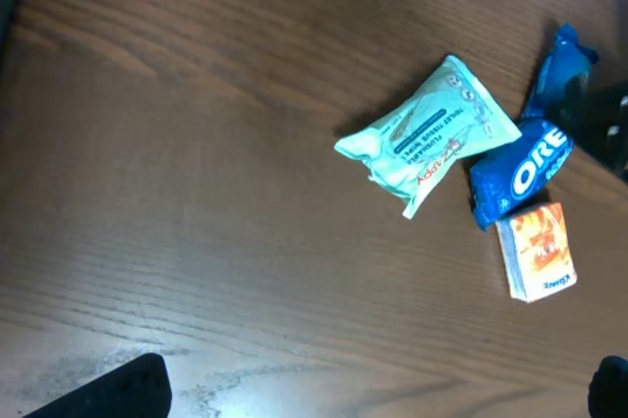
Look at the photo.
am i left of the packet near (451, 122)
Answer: yes
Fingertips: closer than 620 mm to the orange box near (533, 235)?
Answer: yes
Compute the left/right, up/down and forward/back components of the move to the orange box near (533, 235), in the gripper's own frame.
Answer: right: 127 mm; down: 96 mm; forward: 250 mm
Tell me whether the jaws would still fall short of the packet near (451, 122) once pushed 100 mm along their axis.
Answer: yes
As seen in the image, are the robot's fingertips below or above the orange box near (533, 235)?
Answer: below
